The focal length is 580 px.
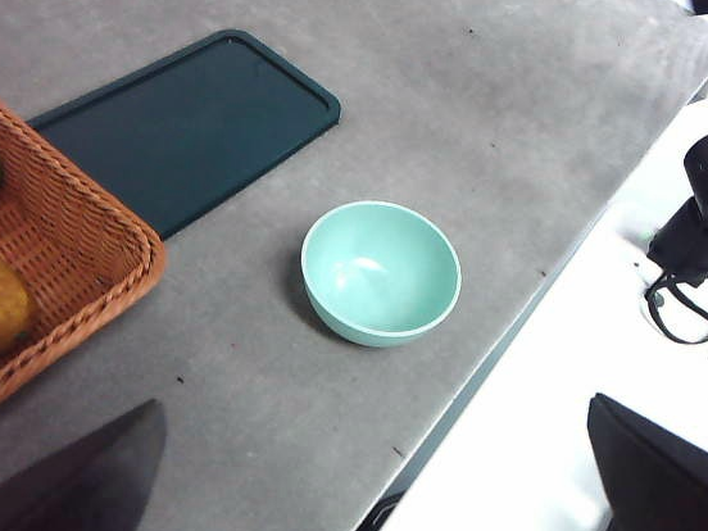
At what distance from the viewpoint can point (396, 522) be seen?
0.38 m

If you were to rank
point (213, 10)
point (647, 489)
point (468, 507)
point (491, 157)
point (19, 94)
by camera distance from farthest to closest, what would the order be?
point (213, 10) → point (491, 157) → point (19, 94) → point (468, 507) → point (647, 489)

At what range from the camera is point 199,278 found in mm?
456

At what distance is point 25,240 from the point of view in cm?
43.7

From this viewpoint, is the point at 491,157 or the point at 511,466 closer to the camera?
the point at 511,466

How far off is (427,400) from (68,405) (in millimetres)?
243

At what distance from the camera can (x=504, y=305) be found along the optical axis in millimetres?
494

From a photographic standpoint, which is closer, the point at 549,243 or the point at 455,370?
the point at 455,370

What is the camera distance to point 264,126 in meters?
0.56

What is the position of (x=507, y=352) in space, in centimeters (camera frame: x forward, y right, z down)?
(46.9, 12.5, 7.1)

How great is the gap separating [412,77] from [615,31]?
1.131 feet

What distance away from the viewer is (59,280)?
0.42 m

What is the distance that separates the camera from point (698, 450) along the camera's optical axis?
0.306ft

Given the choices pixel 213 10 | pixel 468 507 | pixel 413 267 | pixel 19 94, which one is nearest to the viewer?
pixel 468 507

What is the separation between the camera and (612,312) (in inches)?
19.93

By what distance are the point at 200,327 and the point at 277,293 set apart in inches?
2.54

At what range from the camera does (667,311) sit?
0.52 metres

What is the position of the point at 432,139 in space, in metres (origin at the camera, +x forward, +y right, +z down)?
(0.598, 0.081, -0.130)

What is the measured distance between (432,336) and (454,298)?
5.3 cm

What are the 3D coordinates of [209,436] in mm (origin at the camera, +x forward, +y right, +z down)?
(389, -95, 113)

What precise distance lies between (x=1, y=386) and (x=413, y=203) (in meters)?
0.35

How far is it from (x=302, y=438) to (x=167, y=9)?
48.6 cm

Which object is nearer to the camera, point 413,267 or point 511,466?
point 511,466
